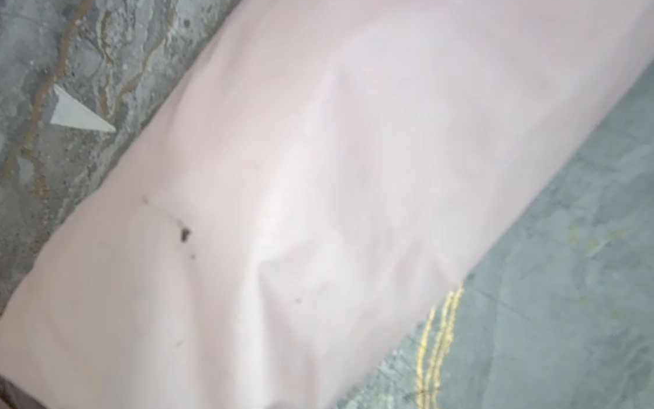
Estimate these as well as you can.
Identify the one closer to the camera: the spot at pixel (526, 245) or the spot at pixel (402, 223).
the spot at pixel (402, 223)

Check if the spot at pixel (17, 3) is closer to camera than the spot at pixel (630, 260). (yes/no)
yes

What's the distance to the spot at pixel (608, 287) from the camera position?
around 4.9 inches

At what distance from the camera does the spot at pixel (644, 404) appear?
around 5.0 inches

